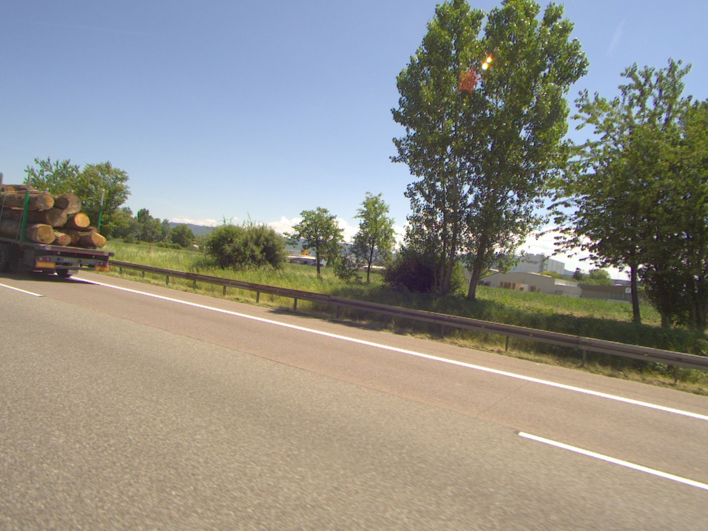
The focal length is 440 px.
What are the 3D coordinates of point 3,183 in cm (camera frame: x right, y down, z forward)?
(-1536, -343, 1975)

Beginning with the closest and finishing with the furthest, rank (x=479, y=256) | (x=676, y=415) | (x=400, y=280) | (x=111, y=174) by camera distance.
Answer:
(x=676, y=415) → (x=479, y=256) → (x=400, y=280) → (x=111, y=174)

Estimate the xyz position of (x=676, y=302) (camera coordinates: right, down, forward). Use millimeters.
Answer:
(12333, 1348, 16262)

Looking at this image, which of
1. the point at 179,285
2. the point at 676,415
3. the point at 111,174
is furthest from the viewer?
the point at 111,174

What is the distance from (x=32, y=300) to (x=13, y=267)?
6890 millimetres

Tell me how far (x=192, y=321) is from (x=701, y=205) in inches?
584

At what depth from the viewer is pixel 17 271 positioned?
1575cm

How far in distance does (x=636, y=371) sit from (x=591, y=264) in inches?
218

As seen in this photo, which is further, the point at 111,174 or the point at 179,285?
the point at 111,174

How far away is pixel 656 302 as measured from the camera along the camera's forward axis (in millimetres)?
16737

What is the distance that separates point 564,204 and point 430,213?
572 centimetres

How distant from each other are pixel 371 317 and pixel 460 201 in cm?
655

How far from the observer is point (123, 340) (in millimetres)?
7407

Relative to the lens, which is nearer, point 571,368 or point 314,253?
point 571,368

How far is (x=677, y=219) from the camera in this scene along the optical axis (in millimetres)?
14237

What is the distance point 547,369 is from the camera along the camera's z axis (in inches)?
396

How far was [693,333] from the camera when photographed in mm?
12757

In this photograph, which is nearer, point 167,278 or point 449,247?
point 449,247

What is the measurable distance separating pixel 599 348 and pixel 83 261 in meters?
17.7

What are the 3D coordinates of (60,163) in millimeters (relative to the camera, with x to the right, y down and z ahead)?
(-26744, -8894, 41023)

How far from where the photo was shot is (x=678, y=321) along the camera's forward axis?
617 inches

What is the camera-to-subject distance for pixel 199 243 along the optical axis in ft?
83.9

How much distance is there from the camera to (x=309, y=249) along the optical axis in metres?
24.8
